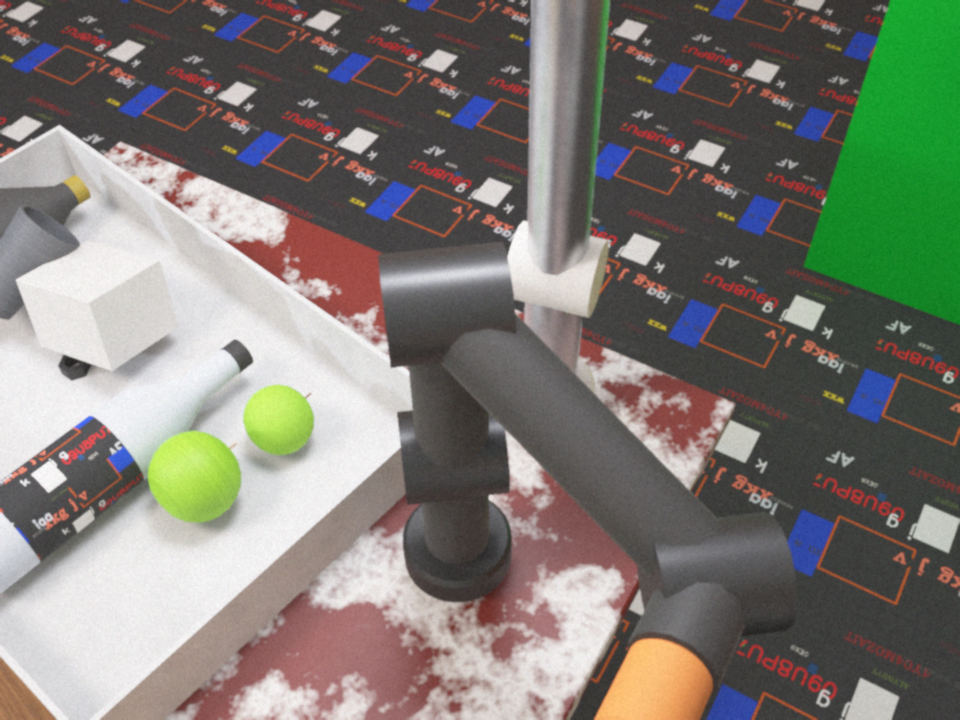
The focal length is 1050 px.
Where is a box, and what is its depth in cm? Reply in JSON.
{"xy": [99, 304], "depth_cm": 97.4}
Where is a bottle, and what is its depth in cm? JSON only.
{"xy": [100, 461], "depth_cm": 90.9}
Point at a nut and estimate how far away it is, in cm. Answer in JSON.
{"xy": [73, 371], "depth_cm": 104.3}
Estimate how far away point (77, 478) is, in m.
0.898
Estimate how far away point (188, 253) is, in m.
1.149
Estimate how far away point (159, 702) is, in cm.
81.7
